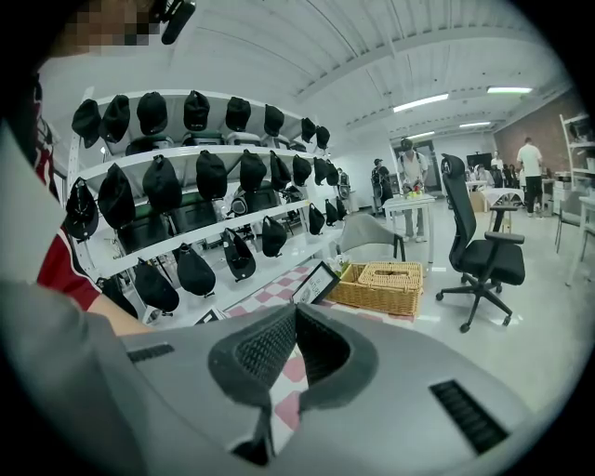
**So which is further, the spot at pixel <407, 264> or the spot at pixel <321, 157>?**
The spot at pixel <321, 157>

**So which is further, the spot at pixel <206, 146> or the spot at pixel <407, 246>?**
The spot at pixel <407, 246>

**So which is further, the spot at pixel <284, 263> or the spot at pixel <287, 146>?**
The spot at pixel <287, 146>

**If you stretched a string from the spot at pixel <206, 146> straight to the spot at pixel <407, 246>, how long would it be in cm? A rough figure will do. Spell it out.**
Two hundred sixty-five centimetres

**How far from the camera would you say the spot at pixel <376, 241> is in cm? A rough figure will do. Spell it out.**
One hundred eleven centimetres

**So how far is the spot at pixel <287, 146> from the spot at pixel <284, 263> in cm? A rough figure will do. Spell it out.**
One hundred five centimetres

